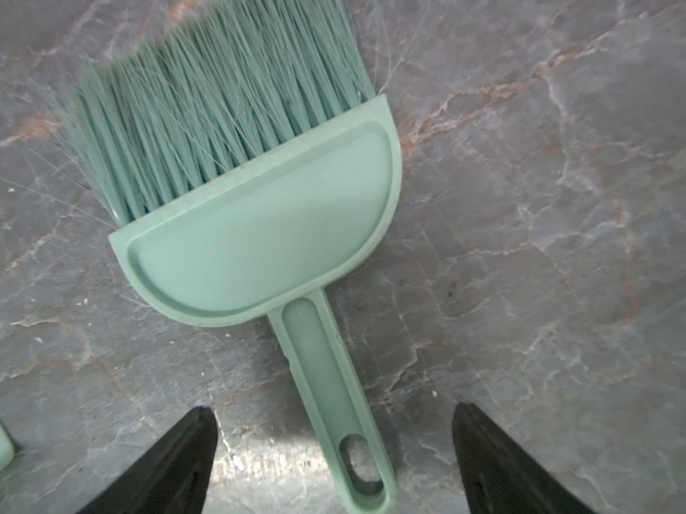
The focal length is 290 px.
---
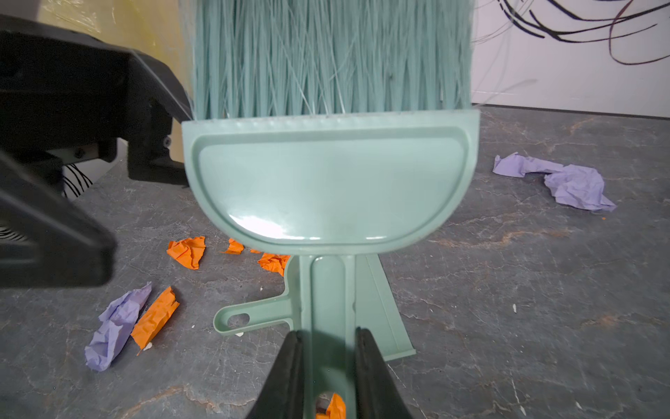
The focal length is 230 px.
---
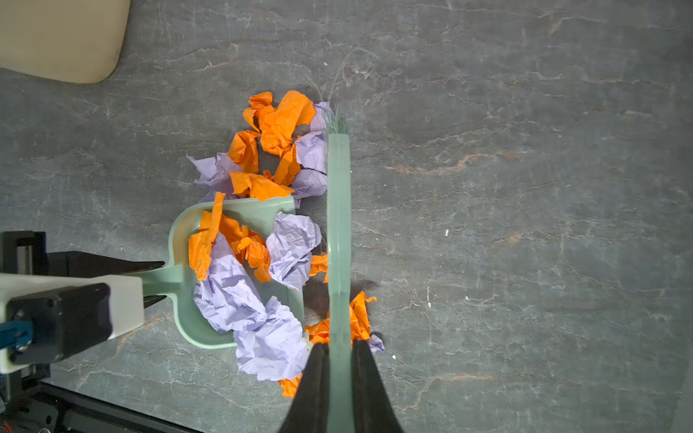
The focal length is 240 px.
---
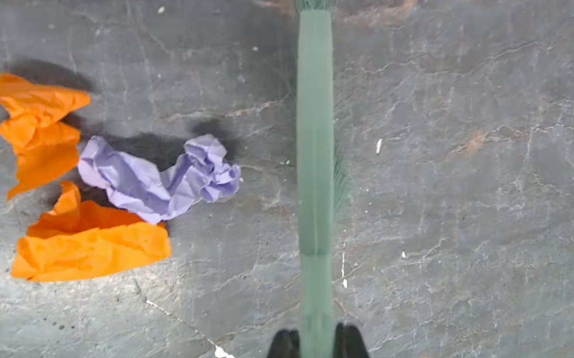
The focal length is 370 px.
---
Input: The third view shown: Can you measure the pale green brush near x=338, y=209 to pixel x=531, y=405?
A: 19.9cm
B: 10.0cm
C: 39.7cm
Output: C
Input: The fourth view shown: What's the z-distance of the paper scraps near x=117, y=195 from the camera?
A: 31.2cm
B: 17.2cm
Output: B
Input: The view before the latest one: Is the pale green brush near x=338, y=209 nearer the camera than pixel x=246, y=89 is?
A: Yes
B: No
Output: A
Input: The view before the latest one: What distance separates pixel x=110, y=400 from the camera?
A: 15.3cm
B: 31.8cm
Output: B
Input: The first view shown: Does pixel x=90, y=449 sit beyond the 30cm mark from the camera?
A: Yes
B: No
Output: B
